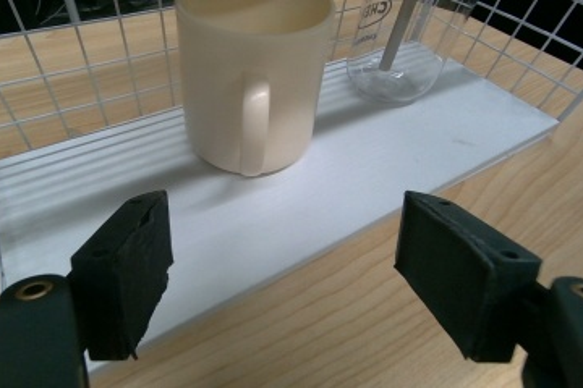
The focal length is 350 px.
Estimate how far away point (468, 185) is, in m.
0.25
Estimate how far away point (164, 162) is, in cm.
22.6
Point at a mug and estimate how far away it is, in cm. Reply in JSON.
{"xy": [253, 42], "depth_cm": 15.6}
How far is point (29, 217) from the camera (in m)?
0.20
